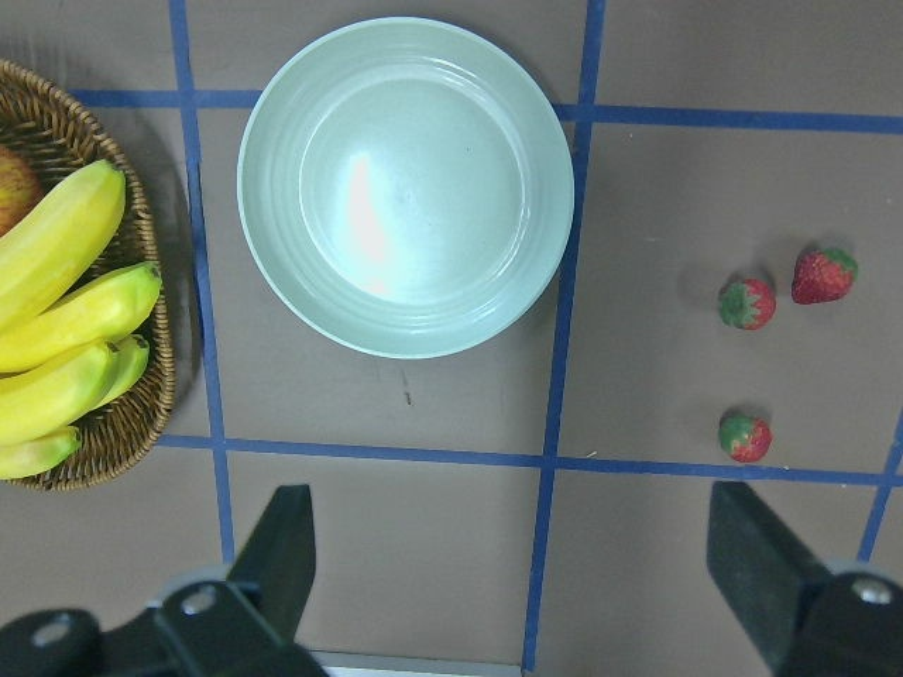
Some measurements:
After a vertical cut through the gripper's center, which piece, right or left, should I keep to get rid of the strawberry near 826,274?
left
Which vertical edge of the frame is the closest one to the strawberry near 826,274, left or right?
right
